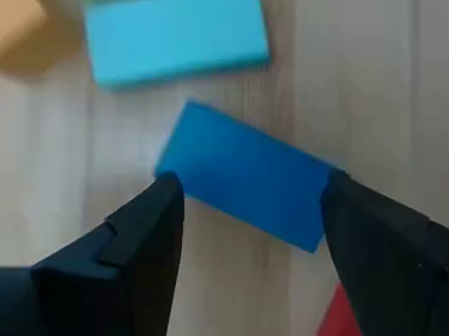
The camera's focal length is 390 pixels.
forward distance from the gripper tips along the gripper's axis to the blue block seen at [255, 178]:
0.6 inches
